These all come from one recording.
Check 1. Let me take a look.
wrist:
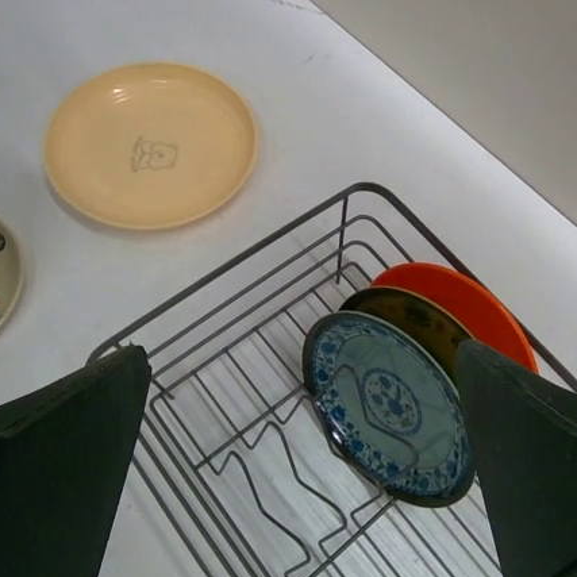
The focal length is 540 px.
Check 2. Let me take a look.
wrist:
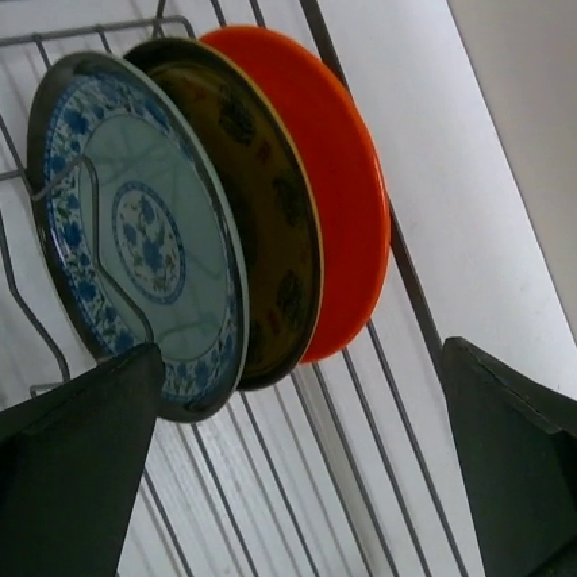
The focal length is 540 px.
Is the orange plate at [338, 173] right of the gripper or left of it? right
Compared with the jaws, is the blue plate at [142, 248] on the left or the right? left
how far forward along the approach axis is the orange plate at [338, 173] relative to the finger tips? 7.7 centimeters
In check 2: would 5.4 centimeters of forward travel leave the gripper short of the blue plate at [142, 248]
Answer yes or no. yes
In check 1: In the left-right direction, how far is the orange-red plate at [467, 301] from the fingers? 9.9 centimeters to the right
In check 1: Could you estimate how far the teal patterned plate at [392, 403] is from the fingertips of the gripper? 23.8 centimeters
